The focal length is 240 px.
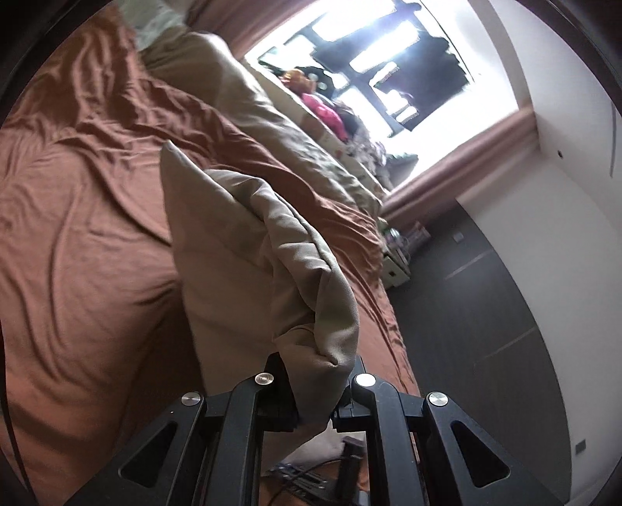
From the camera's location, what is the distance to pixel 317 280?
89 mm

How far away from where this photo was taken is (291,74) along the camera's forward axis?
1.324 metres

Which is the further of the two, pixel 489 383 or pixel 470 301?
pixel 470 301

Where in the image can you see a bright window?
(389, 78)

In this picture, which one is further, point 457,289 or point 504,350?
point 457,289

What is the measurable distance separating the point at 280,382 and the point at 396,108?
239.9cm

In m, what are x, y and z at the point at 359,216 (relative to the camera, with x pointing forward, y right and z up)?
(1.050, 0.213, 0.237)

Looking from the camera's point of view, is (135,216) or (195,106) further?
(195,106)

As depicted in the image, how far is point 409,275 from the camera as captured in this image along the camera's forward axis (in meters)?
1.830

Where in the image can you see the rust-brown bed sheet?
(78,214)

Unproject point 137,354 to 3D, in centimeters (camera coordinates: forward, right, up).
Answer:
(23.1, -22.4, -11.0)

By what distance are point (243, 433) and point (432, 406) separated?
0.194 ft

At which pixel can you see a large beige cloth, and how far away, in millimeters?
(241, 249), 122 millimeters

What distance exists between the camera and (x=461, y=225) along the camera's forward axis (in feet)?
5.573

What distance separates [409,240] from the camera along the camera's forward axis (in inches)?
70.23

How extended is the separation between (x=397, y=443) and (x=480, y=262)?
1.901m

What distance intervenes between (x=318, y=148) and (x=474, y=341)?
5.087 ft

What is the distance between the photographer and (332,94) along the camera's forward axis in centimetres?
163.8

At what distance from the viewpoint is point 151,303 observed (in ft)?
0.943

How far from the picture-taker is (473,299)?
55.99 inches
